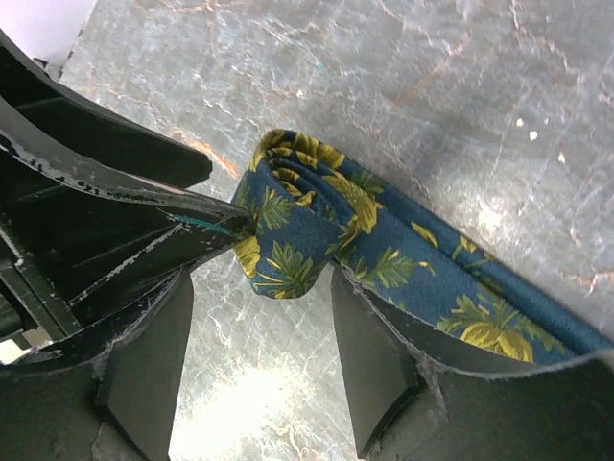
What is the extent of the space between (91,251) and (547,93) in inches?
7.01

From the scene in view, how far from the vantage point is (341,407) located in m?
0.21

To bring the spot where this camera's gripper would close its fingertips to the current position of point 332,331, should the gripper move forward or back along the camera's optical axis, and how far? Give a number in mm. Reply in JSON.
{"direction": "forward", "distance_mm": 66}

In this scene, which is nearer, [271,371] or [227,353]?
[271,371]

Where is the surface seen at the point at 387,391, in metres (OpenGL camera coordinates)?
(0.016, -0.033, -0.086)

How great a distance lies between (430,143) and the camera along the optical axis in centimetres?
19.3

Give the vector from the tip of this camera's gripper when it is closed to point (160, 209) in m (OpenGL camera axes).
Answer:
(-0.034, 0.024, 0.009)

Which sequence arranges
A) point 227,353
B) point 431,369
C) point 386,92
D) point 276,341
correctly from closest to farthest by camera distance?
point 431,369 < point 386,92 < point 276,341 < point 227,353

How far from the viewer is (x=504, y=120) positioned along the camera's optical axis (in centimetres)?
17.6

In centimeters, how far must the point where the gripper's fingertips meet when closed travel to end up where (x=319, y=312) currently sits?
7.9

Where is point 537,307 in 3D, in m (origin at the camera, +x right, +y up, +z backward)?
(0.084, -0.028, -0.160)

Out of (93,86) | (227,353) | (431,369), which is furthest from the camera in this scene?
(93,86)

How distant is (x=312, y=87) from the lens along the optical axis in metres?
0.23

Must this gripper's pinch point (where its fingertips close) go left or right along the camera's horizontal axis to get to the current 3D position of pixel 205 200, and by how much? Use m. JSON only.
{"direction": "left", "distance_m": 0.021}

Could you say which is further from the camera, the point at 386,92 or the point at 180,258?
the point at 386,92

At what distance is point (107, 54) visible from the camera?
14.77 inches

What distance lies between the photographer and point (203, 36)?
293mm

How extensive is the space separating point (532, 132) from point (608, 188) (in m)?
0.03

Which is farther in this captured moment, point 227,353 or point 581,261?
point 227,353

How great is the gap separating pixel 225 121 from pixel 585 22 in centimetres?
19.0

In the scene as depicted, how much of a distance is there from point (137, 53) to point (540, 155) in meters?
0.32

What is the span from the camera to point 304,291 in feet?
0.60

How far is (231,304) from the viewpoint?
0.26 m

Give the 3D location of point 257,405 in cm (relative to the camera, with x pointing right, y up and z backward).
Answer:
(-2.9, -10.2, -23.8)

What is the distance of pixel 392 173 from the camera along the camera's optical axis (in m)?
0.20

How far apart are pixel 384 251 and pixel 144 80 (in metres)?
0.26

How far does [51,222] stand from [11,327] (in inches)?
1.55
